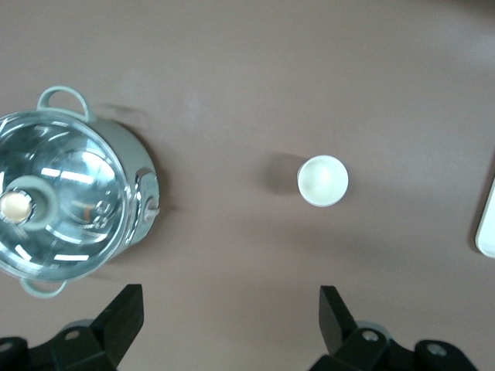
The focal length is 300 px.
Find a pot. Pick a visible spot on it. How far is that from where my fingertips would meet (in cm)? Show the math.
Where the fingertips would meet: pixel (231, 302), depth: about 16.4 cm
Pot: pixel (80, 195), depth: about 49.1 cm
Forward = object depth - fingertip depth = 49.1 - 16.4 = 32.7 cm
Right of the fingertips: about -27.0 cm
Down from the fingertips: about -5.2 cm
Distance = sqrt(forward^2 + right^2 + down^2) = sqrt(32.7^2 + (-27.0)^2 + (-5.2)^2) = 42.7 cm
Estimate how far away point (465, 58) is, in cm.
51.6
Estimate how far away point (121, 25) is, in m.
0.510
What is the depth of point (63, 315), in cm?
58.2
